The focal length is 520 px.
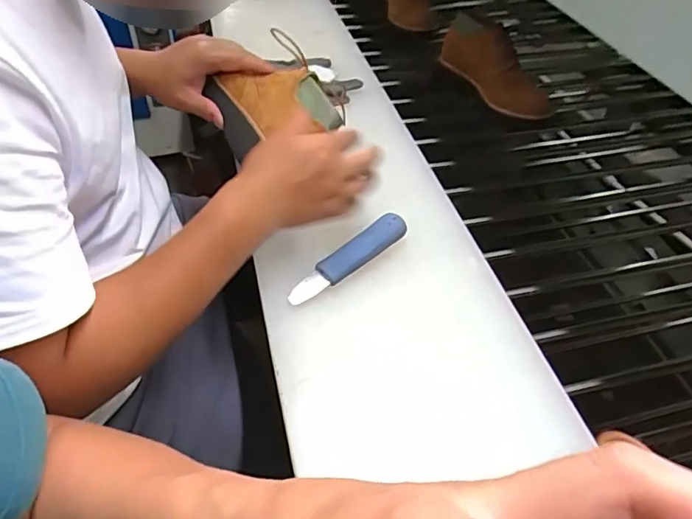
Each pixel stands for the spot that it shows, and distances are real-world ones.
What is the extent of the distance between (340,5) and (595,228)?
2.502 feet

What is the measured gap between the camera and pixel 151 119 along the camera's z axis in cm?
163.6

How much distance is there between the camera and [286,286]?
506 mm

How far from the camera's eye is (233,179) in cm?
46.2

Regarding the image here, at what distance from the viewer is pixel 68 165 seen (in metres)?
0.379

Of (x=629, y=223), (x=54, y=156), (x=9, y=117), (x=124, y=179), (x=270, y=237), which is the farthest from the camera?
(x=629, y=223)

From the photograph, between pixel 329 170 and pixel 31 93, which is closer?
pixel 31 93

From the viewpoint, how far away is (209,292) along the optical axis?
453 mm

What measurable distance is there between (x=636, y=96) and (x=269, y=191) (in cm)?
87.1

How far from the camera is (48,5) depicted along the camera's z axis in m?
0.397

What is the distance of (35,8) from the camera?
37.7 cm

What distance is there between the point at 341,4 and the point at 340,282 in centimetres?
94.0

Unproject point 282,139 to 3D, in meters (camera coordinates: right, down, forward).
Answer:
(-0.059, -0.112, 0.485)

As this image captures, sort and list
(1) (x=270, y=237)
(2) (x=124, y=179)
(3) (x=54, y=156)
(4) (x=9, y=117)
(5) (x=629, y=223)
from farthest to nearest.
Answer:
(5) (x=629, y=223) > (2) (x=124, y=179) > (1) (x=270, y=237) > (3) (x=54, y=156) > (4) (x=9, y=117)

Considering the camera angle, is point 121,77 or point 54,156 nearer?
point 54,156

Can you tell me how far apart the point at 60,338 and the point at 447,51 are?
796mm

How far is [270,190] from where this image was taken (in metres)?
0.470

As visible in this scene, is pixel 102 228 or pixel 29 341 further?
pixel 102 228

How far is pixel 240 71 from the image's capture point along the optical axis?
610 mm

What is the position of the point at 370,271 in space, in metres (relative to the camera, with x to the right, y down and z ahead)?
(0.025, 0.013, 0.542)

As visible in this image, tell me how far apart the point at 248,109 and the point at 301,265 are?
0.206m

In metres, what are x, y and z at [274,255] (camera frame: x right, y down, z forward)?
(-0.067, -0.004, 0.485)

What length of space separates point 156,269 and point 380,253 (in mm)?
228
